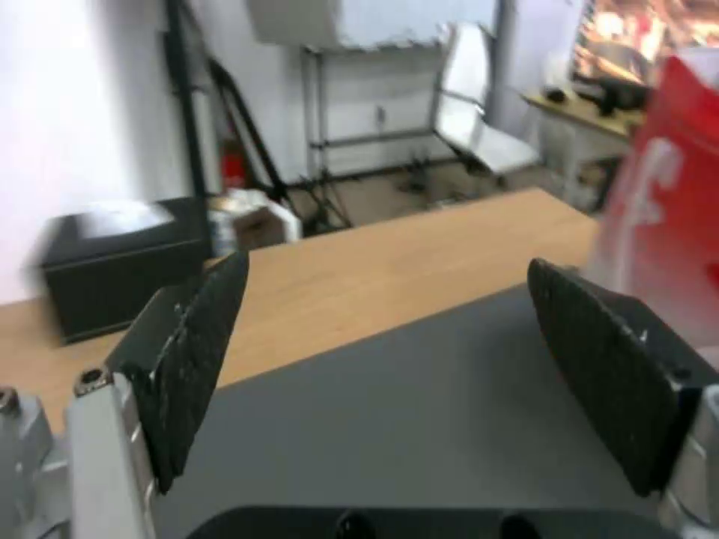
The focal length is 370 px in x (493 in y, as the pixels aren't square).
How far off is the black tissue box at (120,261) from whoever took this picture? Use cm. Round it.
48 centimeters
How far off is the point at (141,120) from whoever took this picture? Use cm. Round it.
69 centimeters
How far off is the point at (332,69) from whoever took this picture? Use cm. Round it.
290 centimeters
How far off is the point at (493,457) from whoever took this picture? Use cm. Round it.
39 centimeters
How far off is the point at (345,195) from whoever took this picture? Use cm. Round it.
307 centimeters
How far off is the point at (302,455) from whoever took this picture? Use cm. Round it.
39 centimeters
